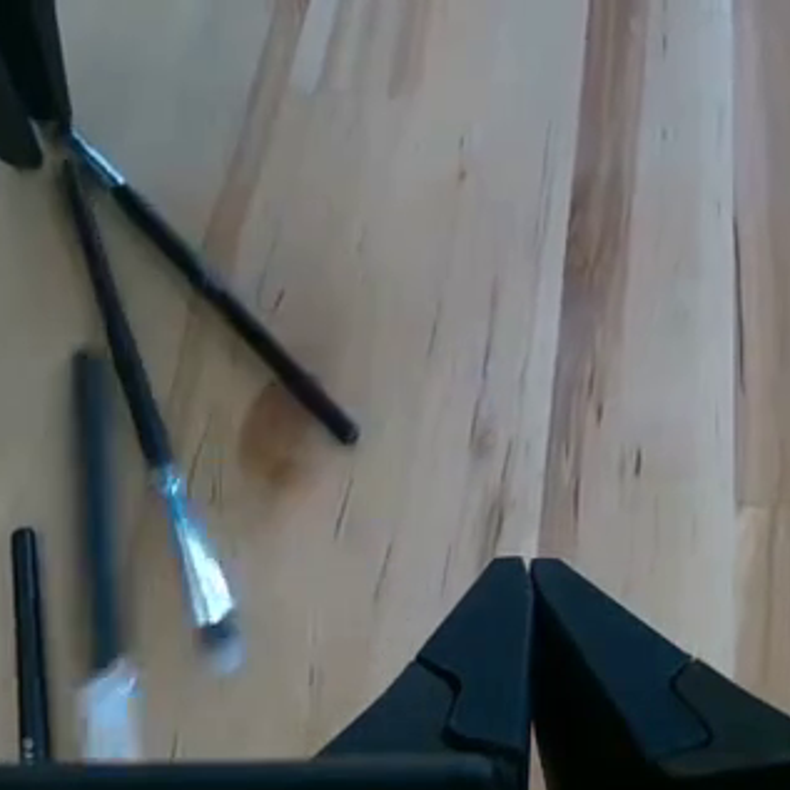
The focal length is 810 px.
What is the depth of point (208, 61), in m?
0.248
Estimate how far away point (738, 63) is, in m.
0.239
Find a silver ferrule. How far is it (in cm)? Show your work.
Location: (210, 599)
Edges: (177, 474), (217, 626)
Apparent size = √((217 - 177)² + (626 - 474)²) = 157 px
Real size ≈ 3.8 cm
Distance = focal length · real size / apparent size = 810 · 3.8 / 157 = 19.6 cm
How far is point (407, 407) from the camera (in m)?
0.199
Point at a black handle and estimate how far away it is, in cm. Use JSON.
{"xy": [183, 257], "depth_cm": 21.9}
